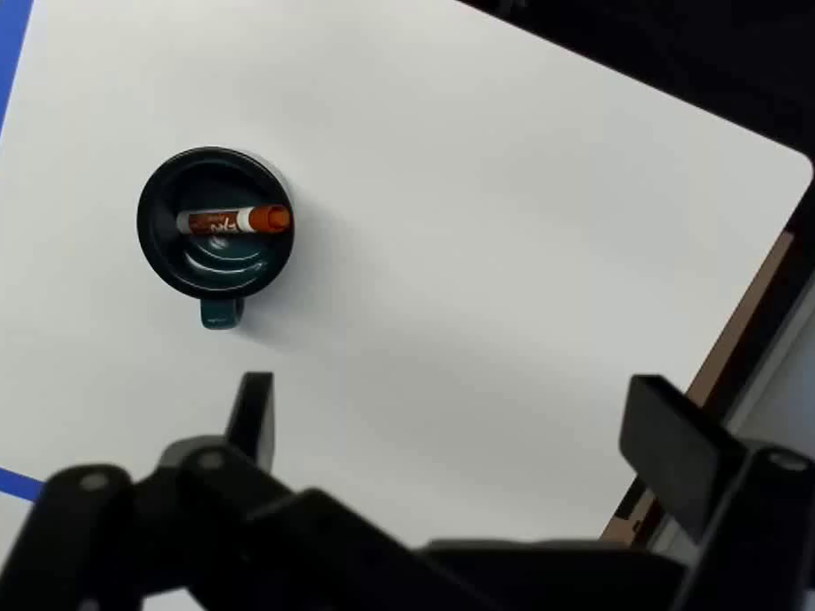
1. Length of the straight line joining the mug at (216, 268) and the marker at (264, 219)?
3.7 in
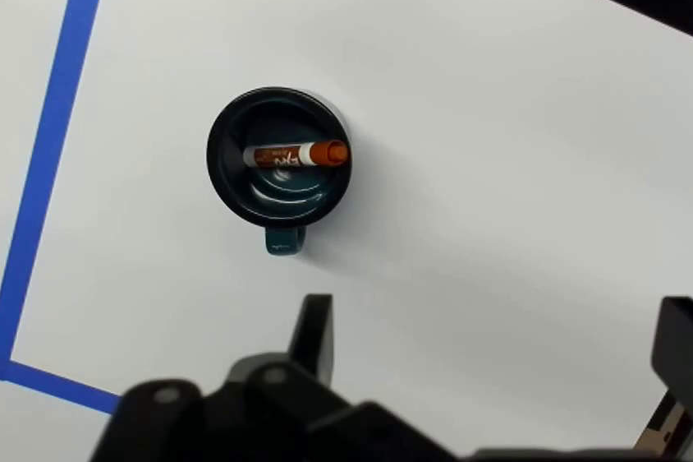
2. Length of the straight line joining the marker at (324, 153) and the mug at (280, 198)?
3.8 in
